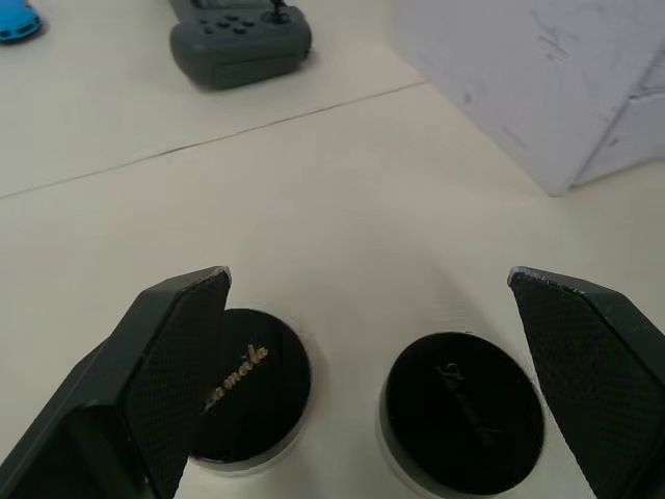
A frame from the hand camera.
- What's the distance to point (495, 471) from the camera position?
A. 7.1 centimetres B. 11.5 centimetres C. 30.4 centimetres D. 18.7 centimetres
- B. 11.5 centimetres
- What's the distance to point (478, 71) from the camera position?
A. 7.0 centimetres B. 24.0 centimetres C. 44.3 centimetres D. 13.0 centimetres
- B. 24.0 centimetres
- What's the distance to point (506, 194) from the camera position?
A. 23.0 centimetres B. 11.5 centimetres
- A. 23.0 centimetres
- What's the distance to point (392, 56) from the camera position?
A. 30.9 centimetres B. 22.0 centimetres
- A. 30.9 centimetres
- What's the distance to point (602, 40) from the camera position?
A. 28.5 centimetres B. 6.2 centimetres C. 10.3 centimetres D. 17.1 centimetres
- D. 17.1 centimetres
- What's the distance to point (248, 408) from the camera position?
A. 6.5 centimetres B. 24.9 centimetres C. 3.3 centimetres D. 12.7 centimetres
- D. 12.7 centimetres
